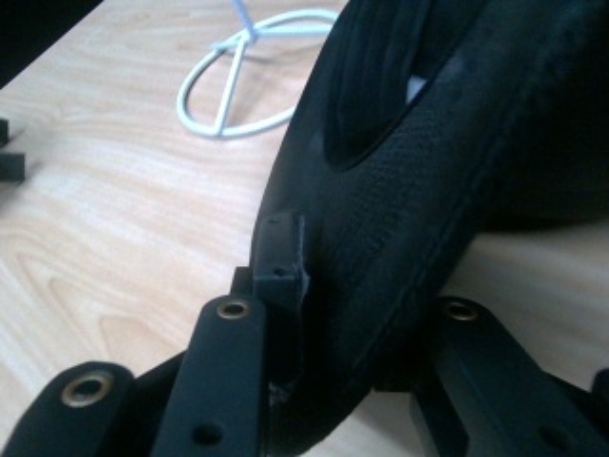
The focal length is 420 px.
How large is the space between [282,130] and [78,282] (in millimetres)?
149

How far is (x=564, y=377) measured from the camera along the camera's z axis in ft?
0.442

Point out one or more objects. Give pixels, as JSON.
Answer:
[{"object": "cap", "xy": [410, 191]}]

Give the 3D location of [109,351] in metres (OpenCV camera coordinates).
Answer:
(-0.095, 0.060, 0.195)

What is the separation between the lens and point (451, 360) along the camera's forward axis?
6.5 cm

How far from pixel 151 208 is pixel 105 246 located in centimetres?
3.5

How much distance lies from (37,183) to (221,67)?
0.173m

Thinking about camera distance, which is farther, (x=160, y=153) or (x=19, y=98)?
(x=19, y=98)

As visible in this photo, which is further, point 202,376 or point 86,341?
point 86,341

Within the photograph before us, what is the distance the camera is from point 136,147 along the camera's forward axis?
0.297 m

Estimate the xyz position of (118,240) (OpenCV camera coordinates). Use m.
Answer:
(-0.111, 0.007, 0.241)

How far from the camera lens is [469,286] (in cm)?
16.1

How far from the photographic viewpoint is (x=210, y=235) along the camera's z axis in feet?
0.717

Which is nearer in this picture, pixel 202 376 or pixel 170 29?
pixel 202 376

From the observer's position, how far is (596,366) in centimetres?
13.4

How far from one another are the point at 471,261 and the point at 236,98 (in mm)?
197

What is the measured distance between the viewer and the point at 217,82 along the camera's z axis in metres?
0.312

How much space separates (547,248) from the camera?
160 millimetres
